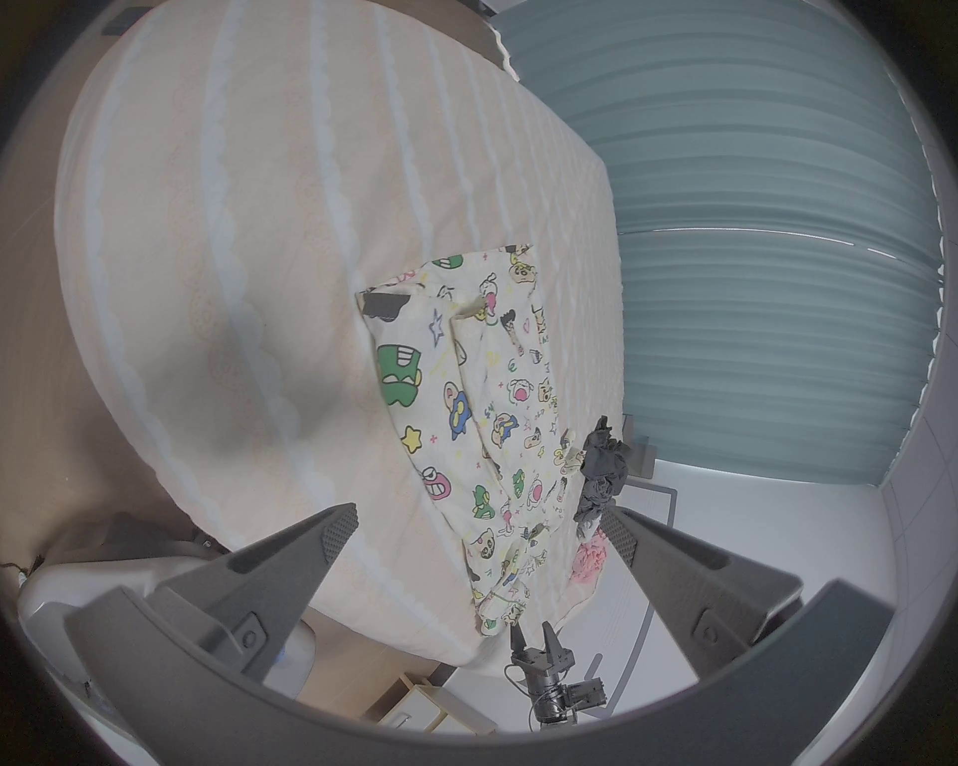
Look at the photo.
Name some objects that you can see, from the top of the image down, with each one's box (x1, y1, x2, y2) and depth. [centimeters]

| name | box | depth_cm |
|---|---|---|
| dark gray cloth | [574, 415, 630, 530] | 78.5 |
| pink cloth | [571, 529, 607, 583] | 91.3 |

